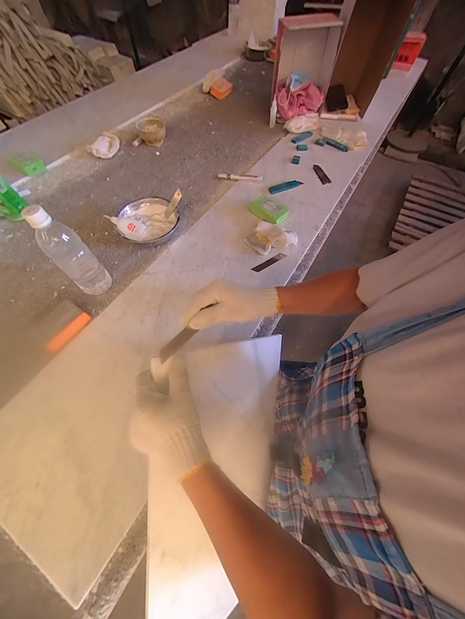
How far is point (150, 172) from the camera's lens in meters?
0.73

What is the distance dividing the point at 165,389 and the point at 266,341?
0.775ft

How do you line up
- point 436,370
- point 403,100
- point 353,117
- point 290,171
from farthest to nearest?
point 403,100 > point 353,117 > point 290,171 > point 436,370

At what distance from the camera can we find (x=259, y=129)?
84.5 centimetres

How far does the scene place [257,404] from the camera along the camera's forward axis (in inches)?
18.79

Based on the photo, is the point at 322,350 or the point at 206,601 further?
the point at 322,350

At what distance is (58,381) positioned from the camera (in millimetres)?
413

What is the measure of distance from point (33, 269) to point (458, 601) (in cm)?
77.2

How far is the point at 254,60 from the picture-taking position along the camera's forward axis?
1.13 meters

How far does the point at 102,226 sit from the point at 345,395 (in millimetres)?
684

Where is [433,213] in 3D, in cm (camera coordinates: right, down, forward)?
(151.8, -72.3, 169.2)

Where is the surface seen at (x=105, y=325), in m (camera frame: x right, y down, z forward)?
(-0.264, 0.032, 0.467)

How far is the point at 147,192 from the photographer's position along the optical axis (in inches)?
26.83

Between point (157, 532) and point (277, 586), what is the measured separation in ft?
0.70

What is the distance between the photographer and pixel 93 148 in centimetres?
72.0

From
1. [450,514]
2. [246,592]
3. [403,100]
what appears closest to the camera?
[450,514]

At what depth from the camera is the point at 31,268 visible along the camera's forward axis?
54.0cm

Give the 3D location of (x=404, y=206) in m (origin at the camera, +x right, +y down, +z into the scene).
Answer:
(1.319, -0.787, 1.717)

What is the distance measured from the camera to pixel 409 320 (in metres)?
0.21

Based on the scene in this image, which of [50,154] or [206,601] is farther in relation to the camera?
[50,154]

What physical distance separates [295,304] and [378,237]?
177.1 cm

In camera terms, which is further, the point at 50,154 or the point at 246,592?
the point at 50,154

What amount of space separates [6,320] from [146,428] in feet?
1.49
